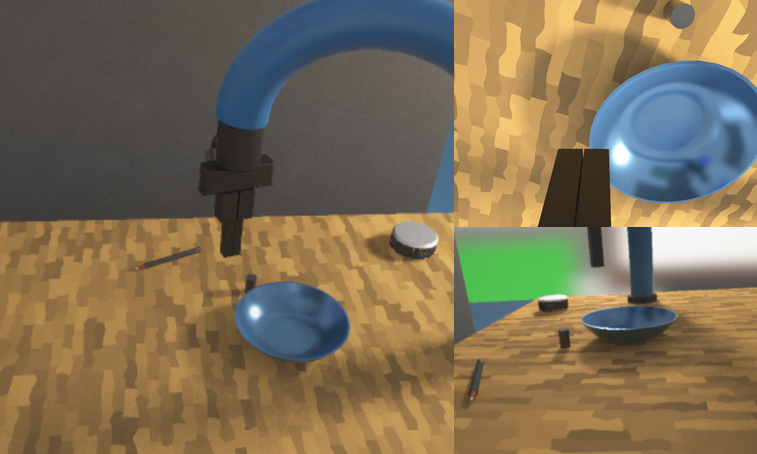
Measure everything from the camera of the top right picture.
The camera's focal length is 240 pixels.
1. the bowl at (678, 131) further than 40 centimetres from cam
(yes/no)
No.
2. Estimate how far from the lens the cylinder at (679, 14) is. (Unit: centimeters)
Roughly 19.1 centimetres.
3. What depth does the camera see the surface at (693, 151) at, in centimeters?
Roughly 29.4 centimetres.
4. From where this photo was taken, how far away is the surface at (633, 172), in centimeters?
Roughly 29.3 centimetres.
